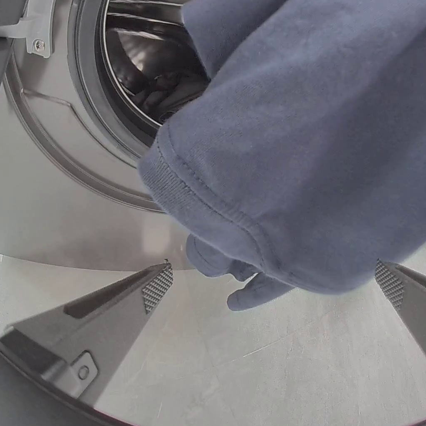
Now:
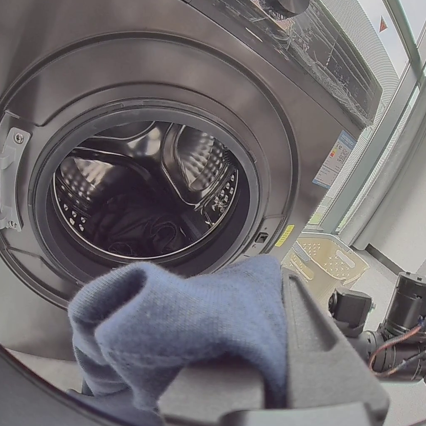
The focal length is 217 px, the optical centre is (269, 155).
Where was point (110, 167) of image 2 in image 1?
[160, 41]
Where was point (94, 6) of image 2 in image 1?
out of view
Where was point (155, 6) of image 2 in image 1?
out of view
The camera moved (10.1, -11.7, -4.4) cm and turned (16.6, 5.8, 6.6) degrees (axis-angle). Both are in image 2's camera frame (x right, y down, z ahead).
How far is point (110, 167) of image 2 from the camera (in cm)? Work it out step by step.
Match in image 1: (160, 41)
Lens distortion: too large to triangulate
Depth ~ 44.8 cm
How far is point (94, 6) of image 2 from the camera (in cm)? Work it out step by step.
Match in image 1: out of view, so can't triangulate
Depth ~ 13.6 cm
